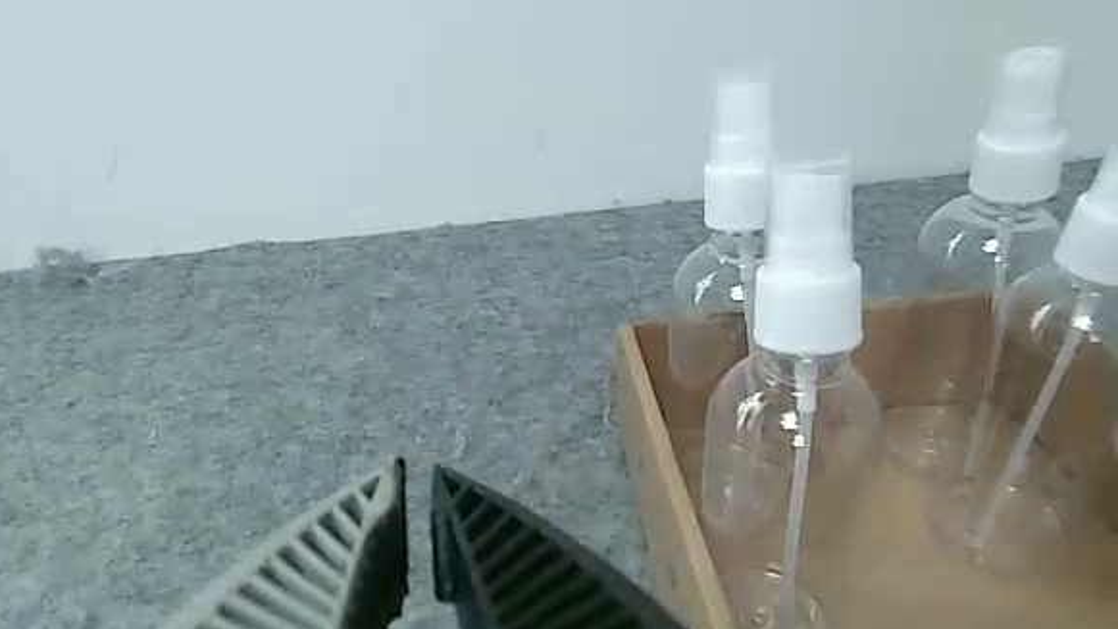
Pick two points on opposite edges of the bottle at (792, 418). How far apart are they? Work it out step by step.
True size: about 4.3 cm
Endpoints: (711, 403), (879, 434)
Apparent size = sqrt((879 - 711)^2 + (434 - 403)^2) = 171 px
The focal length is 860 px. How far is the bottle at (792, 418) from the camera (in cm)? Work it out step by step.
Distance = focal length * true size / apparent size = 860 * 4.3 / 171 = 21.6 cm
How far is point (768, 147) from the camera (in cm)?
25.3
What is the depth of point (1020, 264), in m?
0.294
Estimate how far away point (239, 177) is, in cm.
51.2
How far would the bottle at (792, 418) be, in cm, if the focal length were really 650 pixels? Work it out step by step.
Distance = focal length * true size / apparent size = 650 * 4.3 / 171 = 16.3 cm
